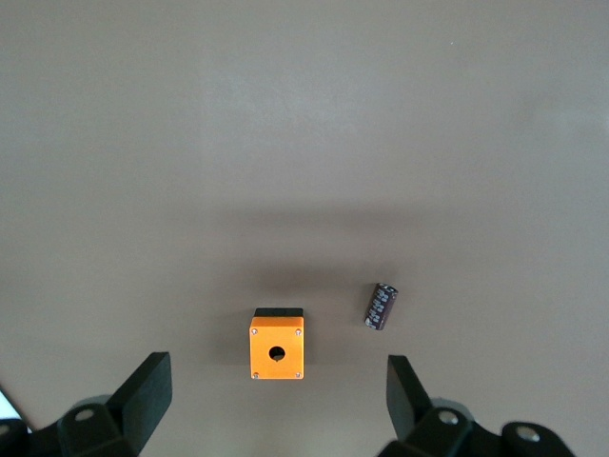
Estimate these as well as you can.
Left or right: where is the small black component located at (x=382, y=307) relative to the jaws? right
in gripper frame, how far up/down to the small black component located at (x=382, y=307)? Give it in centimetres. 9 centimetres down
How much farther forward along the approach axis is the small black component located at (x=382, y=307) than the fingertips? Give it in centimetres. ~35 centimetres
